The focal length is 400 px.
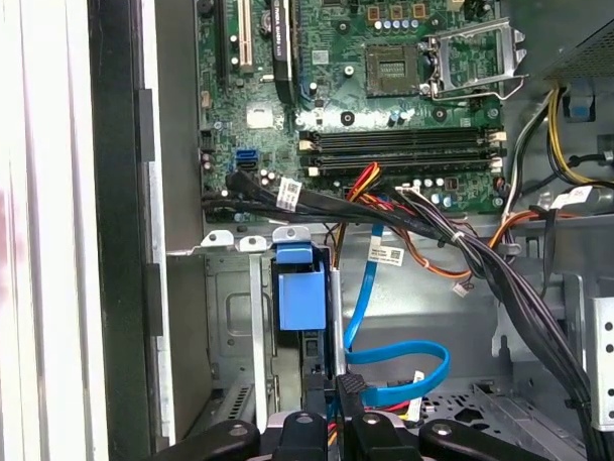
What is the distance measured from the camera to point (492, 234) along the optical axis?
0.326 m

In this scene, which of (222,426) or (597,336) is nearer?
(222,426)

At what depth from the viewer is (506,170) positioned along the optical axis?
330 mm

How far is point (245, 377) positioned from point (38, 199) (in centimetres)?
23.6

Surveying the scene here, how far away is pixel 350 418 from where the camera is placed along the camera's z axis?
116 millimetres

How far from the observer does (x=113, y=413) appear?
16.6cm

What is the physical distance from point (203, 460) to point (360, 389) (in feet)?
0.232

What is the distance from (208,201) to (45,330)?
0.637 feet

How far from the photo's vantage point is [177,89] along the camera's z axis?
0.261m

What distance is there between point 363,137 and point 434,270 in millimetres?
119

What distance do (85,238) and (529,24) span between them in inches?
15.36

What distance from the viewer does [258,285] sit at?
186mm

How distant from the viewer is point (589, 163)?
0.330 m

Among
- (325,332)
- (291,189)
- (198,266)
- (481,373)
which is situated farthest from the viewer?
(481,373)

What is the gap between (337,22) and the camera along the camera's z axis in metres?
0.328

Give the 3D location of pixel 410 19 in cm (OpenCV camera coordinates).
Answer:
(8.4, -17.1, 32.6)

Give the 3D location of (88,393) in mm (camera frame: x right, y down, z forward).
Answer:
(-190, 142, 340)

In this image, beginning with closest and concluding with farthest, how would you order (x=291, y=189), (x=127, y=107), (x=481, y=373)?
(x=127, y=107) → (x=291, y=189) → (x=481, y=373)

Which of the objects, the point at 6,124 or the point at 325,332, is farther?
the point at 6,124

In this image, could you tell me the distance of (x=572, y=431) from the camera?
25.1cm

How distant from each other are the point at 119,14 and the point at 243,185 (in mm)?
123

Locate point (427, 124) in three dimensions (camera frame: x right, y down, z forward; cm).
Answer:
(9.8, -8.6, 32.5)
